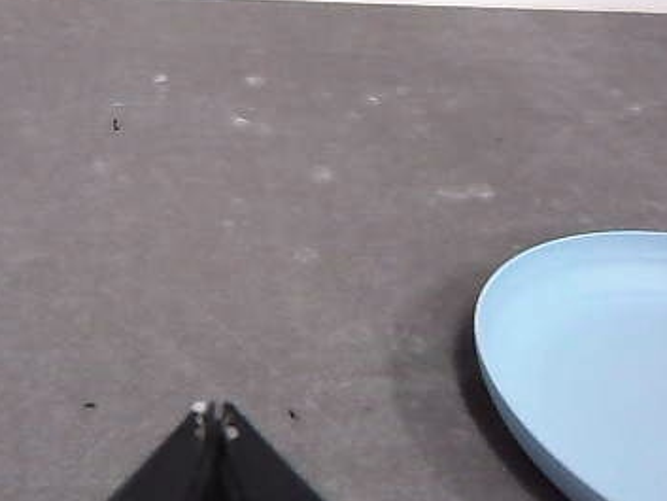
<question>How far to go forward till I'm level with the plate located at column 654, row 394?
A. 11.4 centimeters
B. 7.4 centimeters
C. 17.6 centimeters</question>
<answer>C. 17.6 centimeters</answer>
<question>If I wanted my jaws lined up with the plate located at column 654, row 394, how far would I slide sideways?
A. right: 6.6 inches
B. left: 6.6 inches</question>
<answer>A. right: 6.6 inches</answer>
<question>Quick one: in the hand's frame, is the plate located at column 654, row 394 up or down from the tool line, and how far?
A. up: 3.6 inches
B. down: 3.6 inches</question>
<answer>B. down: 3.6 inches</answer>
